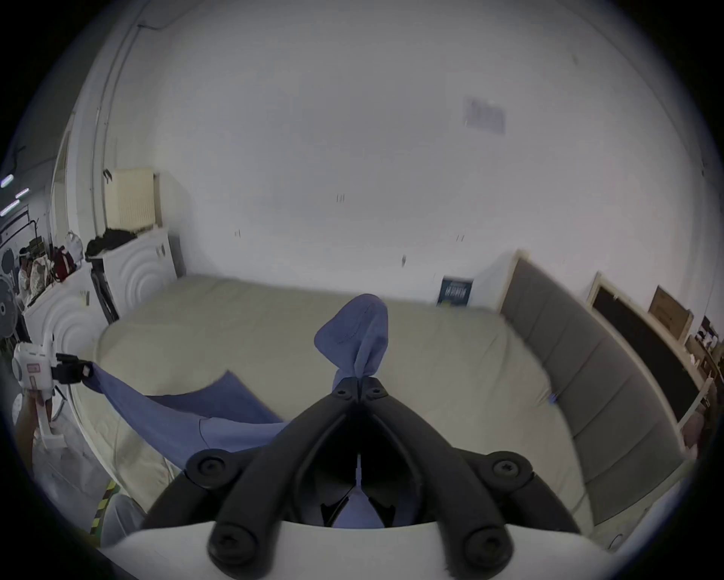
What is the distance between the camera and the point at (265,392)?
The camera is separated from the point at (265,392) by 54.4 cm.

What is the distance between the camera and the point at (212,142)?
The camera is separated from the point at (212,142) by 94.1 cm.

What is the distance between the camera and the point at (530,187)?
The camera is separated from the point at (530,187) by 78.5 cm.

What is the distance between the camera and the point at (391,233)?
The camera is separated from the point at (391,233) by 103.6 cm.

